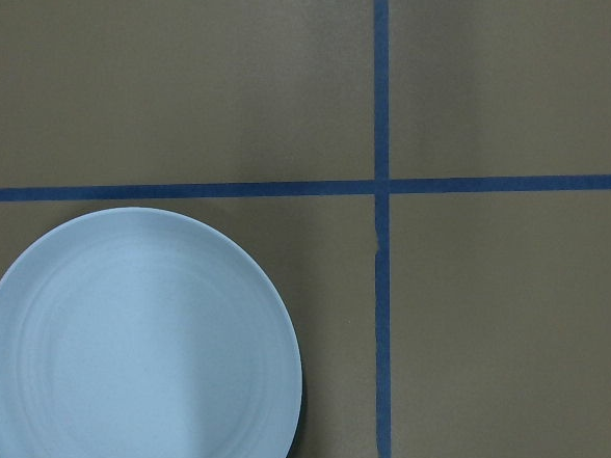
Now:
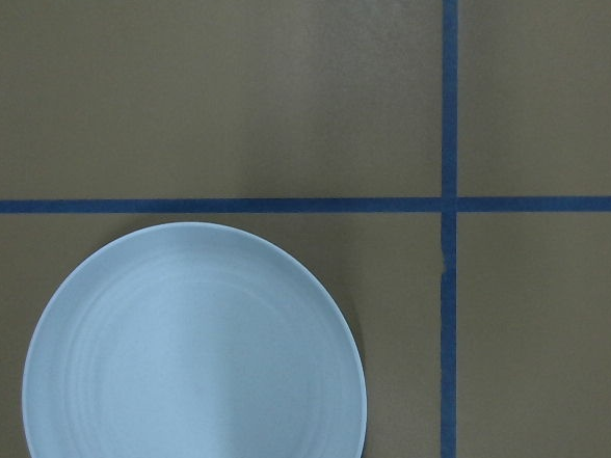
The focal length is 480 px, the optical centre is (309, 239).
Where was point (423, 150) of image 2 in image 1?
[357, 135]
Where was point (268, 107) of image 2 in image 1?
[209, 95]
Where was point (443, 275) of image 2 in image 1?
[377, 254]
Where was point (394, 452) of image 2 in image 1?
[333, 421]
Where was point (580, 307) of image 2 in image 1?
[504, 281]
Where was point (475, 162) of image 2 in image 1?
[406, 146]
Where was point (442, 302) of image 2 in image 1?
[376, 279]
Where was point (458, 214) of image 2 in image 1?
[391, 196]
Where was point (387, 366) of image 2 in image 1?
[325, 340]
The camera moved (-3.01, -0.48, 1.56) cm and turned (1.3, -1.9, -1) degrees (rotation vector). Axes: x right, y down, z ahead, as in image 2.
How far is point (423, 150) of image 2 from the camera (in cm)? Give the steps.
Match in image 1: (357, 135)
Lens distortion: small
With the camera's turn undone = (357, 135) rotated by (-1.3, 1.9, 1) degrees = (375, 147)
Parallax in x = 375 - 423 = -48 px
Pixels from centre = 375 - 309 = 66 px
Depth = (focal length * move right - pixels from centre * move ahead) / parallax = (480 * (-3.01) - 66 * 1.56) / (-48) = (-1444.8 - 102.96) / (-48) = -1547.76 / (-48) = 32.2 cm
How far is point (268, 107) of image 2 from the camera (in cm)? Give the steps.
Match in image 1: (209, 95)
Lens distortion: small
With the camera's turn undone = (209, 95) rotated by (-1.3, 1.9, 1) degrees = (228, 106)
Parallax in x = 228 - 268 = -40 px
Pixels from centre = 228 - 309 = -81 px
Depth = (focal length * move right - pixels from centre * move ahead) / parallax = (480 * (-3.01) - (-81) * 1.56) / (-40) = (-1444.8 - (-126.36)) / (-40) = -1318.44 / (-40) = 33.0 cm
